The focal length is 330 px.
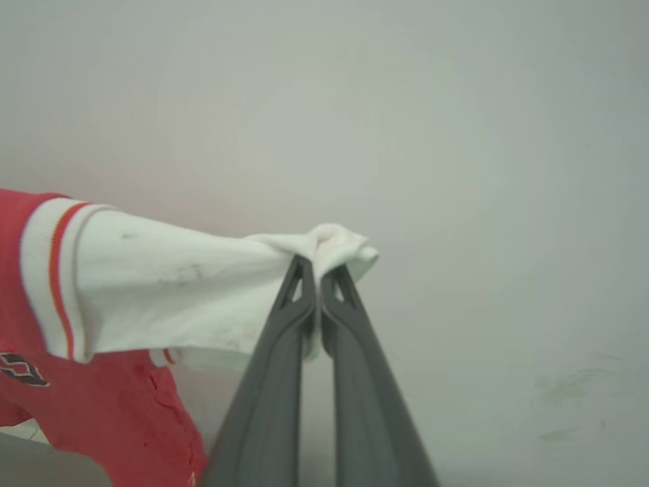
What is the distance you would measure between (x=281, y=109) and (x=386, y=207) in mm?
139

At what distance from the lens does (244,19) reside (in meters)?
0.274

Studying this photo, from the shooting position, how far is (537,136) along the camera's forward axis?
305 mm

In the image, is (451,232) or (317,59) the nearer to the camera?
(317,59)

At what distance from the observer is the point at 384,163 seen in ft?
1.049

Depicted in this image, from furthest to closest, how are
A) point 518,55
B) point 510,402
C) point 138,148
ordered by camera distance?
point 510,402, point 138,148, point 518,55

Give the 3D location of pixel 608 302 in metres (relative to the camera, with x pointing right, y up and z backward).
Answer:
(0.319, -0.067, -0.370)

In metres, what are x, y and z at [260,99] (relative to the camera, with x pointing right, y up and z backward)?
(-0.058, 0.132, -0.299)

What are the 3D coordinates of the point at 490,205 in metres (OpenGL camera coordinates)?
(0.165, 0.038, -0.332)

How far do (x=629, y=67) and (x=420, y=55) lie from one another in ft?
0.600

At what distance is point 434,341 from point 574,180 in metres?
0.225

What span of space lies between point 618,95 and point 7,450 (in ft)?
2.554

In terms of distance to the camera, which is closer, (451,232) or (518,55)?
(518,55)

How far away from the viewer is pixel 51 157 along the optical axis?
32.8 centimetres

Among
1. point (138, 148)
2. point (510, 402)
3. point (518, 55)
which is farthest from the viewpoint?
point (510, 402)

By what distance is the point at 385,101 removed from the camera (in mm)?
298

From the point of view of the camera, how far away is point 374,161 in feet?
1.049

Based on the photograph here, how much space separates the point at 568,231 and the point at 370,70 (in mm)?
257

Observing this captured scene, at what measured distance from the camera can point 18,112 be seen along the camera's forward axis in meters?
0.311

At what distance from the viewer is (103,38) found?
280mm

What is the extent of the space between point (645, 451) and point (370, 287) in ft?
1.628

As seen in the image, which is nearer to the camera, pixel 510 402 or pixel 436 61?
pixel 436 61

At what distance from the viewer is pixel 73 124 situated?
31.4 cm
